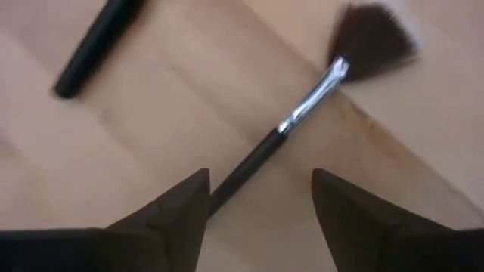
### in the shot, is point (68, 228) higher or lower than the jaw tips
lower

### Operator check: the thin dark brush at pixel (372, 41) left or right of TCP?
right

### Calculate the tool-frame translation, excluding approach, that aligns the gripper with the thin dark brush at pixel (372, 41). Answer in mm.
right by 48 mm, then up by 57 mm

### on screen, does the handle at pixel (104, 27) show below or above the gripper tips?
above

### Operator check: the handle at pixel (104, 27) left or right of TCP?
left

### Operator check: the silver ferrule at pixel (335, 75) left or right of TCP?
right

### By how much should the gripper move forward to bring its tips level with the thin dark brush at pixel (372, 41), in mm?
approximately 20 mm

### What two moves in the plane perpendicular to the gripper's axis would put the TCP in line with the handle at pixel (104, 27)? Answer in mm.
left by 78 mm, then up by 64 mm

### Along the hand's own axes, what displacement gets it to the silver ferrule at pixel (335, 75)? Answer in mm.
right by 32 mm, then up by 43 mm, then forward by 15 mm

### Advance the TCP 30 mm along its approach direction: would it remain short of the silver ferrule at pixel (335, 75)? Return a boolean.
false

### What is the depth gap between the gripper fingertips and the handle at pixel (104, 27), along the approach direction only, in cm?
approximately 3.7 cm

